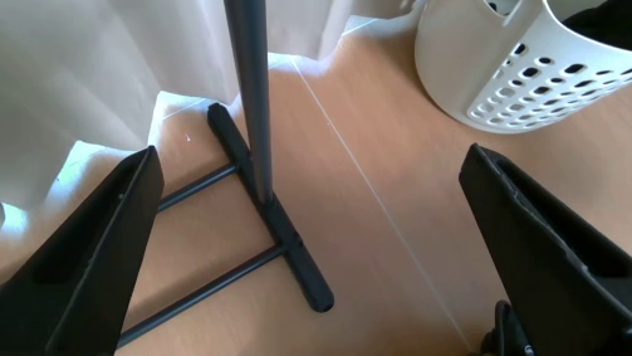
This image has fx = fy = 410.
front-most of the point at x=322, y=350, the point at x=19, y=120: the point at x=19, y=120
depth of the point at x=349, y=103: 811 millimetres
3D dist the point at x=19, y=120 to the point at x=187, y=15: 286 millimetres
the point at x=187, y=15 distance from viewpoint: 491 millimetres
